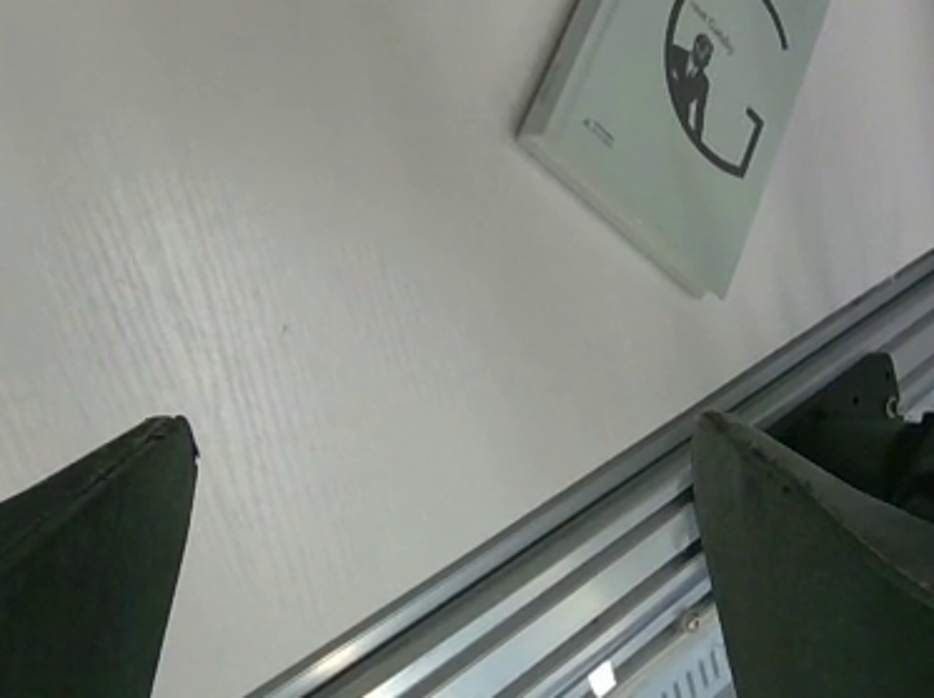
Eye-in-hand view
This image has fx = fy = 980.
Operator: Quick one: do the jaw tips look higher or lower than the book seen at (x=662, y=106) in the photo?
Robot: The jaw tips are lower in the photo.
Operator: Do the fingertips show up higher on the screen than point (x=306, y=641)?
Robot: Yes.
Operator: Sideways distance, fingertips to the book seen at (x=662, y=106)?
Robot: My estimate is 10.9 centimeters to the right.
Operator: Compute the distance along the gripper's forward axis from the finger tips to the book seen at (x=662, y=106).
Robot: Estimated 30.9 centimeters.
